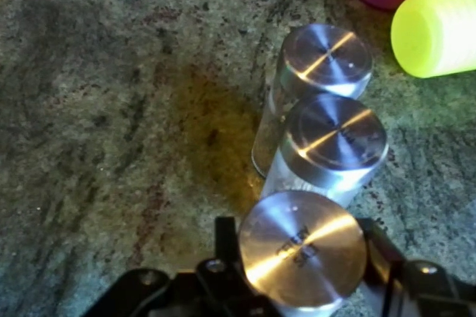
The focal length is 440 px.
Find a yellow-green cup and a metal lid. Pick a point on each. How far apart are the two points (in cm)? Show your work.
Yellow-green cup: at (471, 26), depth ~ 29.3 cm
Metal lid: at (324, 57), depth ~ 20.7 cm
Difference across the image ~ 12.9 cm
Depth difference = 29.3 - 20.7 = 8.6 cm
Total distance = sqrt(difference across the image**2 + depth difference**2) = sqrt(12.9**2 + 8.6**2) = 15.5 cm
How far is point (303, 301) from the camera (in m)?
0.134
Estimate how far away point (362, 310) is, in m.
0.241
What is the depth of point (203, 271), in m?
0.123
